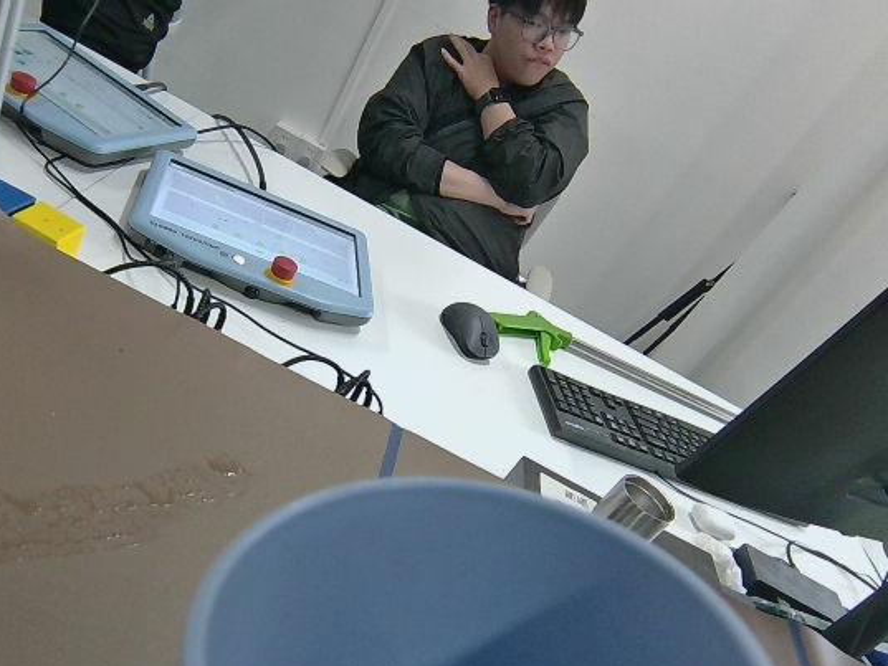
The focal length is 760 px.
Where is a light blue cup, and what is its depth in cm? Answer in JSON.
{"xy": [401, 635], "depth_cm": 15.2}
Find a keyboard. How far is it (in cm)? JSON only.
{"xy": [587, 417], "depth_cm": 99.4}
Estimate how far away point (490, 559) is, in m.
0.147
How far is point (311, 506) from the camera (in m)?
0.133
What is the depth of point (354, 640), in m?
0.148
